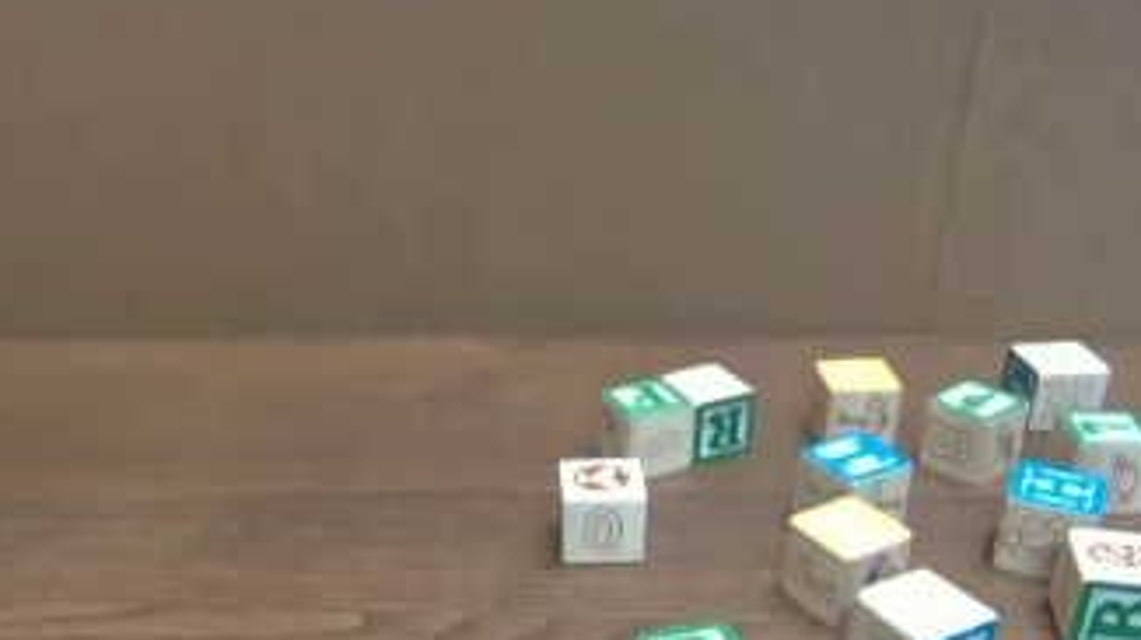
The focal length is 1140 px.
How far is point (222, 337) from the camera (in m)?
0.667
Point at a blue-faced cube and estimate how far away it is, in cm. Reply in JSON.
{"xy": [1058, 494], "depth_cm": 39.4}
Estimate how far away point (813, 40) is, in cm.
53.3
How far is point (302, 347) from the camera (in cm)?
62.6
